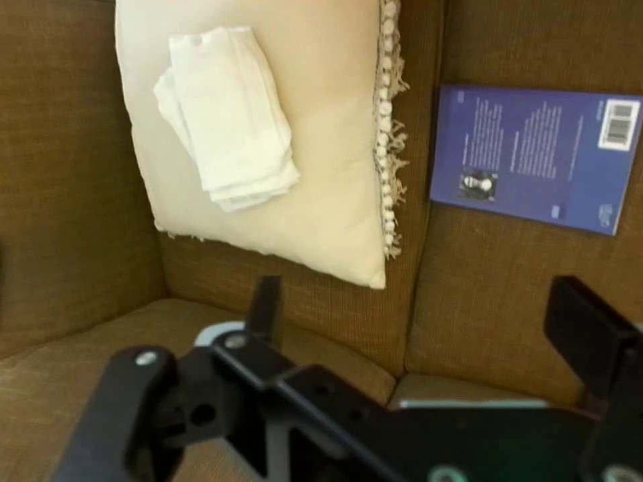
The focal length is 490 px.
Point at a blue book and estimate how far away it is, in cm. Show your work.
Location: (535, 146)
Endpoints: (437, 129), (631, 166)
Apparent size = √((631 - 437)² + (166 - 129)²) = 197 px
Real size ≈ 22.9 cm
Depth = focal length · real size / apparent size = 490 · 22.9 / 197 = 57.0 cm
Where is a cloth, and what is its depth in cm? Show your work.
Location: (217, 96)
Endpoints: (196, 35), (253, 205)
Apparent size = √((253 - 196)² + (205 - 35)²) = 179 px
Real size ≈ 20.7 cm
Depth = focal length · real size / apparent size = 490 · 20.7 / 179 = 56.7 cm
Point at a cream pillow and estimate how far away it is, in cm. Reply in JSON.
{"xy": [324, 226], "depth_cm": 65.7}
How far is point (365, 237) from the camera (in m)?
0.675
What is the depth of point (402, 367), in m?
0.802
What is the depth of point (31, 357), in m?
0.836
